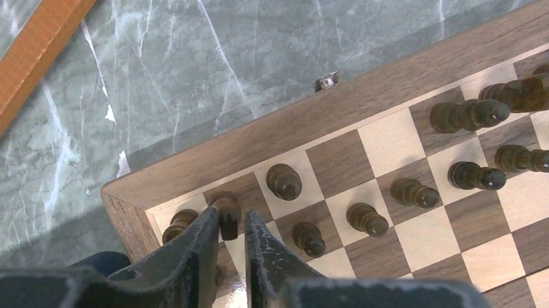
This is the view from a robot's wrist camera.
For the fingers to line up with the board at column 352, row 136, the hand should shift six centimetres to the right.
